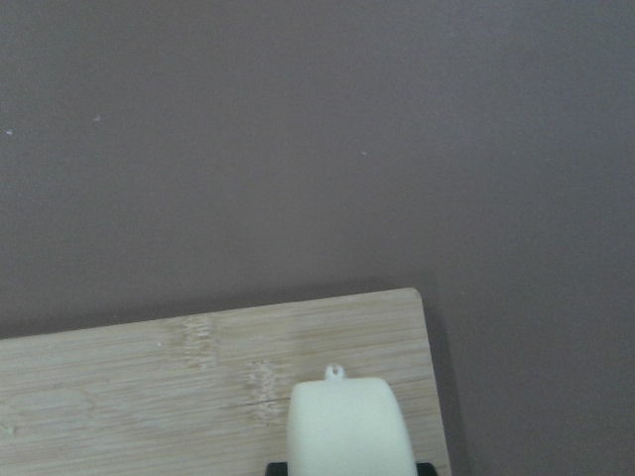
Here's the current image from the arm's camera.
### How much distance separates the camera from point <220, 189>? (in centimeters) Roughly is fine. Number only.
20

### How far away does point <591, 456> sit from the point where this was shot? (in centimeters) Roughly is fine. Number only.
19

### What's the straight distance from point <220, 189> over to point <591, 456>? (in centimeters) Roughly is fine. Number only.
19

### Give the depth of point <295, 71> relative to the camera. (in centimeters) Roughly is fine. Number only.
21

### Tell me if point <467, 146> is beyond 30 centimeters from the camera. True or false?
false

